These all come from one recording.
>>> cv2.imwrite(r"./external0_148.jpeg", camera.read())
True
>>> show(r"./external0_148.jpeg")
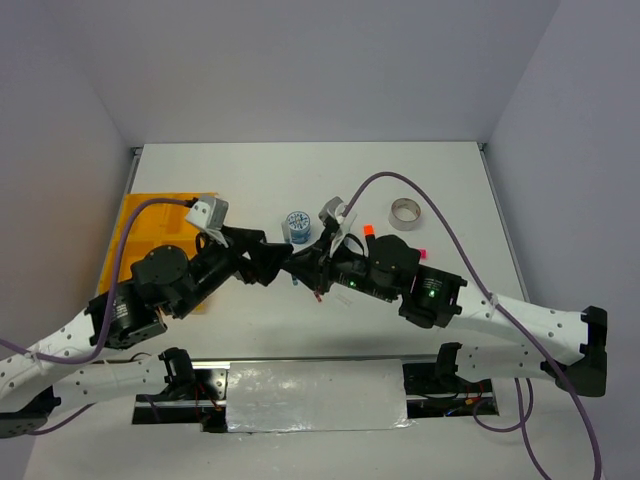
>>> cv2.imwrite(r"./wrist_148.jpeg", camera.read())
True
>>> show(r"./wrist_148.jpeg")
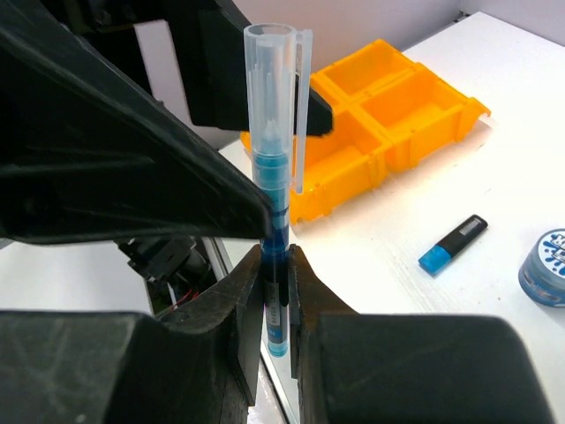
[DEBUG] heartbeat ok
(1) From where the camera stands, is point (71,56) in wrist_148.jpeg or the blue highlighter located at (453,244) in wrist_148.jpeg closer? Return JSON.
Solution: {"estimate": "point (71,56) in wrist_148.jpeg"}
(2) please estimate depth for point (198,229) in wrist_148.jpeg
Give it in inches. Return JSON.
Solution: {"estimate_in": 3.9}
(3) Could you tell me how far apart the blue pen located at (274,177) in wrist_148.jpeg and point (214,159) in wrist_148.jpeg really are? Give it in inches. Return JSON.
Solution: {"estimate_in": 0.6}
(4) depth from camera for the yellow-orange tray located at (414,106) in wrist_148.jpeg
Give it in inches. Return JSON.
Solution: {"estimate_in": 24.0}
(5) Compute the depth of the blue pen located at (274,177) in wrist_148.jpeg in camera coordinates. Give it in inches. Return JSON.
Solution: {"estimate_in": 3.6}
